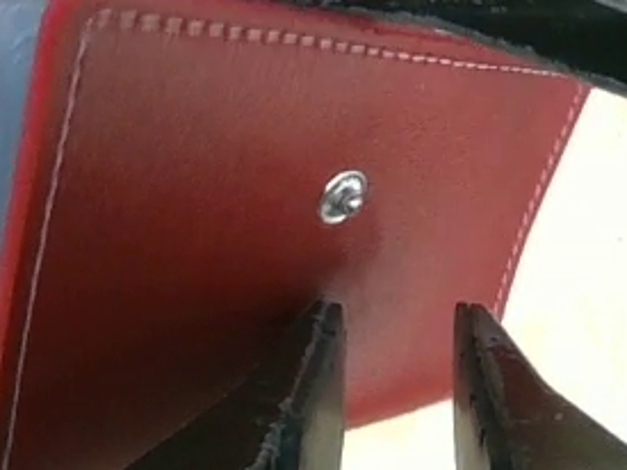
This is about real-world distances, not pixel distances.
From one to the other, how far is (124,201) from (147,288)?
13 mm

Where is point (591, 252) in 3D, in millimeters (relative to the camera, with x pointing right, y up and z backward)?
(73, -4, -253)

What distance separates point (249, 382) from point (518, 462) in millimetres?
35

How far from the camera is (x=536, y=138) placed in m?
0.169

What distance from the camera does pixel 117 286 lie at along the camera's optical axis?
114mm

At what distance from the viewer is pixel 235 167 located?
120mm

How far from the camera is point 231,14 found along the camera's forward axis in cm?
10.9

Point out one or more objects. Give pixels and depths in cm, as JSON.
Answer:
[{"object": "dark-red leather card holder", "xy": [188, 176], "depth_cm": 11.5}]

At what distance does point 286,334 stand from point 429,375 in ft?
0.162

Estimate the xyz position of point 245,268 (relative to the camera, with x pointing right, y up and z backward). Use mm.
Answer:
(-9, -4, -130)

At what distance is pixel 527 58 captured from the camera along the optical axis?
0.398 feet

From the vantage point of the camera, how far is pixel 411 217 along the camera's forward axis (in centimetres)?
15.2

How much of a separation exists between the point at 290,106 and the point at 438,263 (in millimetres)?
51

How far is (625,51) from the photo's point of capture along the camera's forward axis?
4.60 inches

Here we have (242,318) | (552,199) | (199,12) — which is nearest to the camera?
(199,12)

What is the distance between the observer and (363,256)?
0.487 feet

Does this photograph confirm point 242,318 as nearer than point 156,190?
No

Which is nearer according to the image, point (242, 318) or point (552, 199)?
point (242, 318)
